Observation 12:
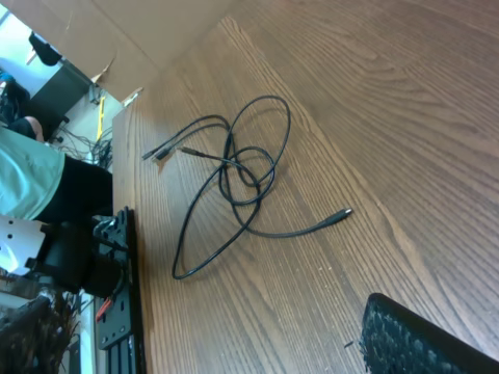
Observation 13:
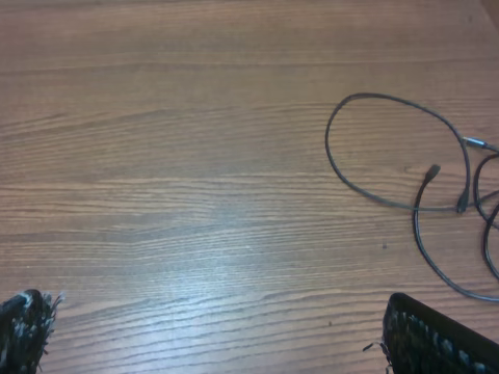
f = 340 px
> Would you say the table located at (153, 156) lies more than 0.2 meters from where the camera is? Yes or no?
yes
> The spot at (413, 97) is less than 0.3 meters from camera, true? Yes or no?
no
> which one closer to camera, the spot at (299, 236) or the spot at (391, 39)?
Going with the spot at (299, 236).
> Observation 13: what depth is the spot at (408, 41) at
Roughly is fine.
I'd say 0.62 meters.
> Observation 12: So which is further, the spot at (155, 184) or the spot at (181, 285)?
The spot at (155, 184) is further away.
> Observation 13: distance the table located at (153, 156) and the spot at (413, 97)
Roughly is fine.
0.43 meters
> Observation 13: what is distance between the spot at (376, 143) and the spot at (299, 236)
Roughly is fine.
Estimated: 0.20 meters.
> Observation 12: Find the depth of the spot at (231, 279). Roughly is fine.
About 0.44 meters.
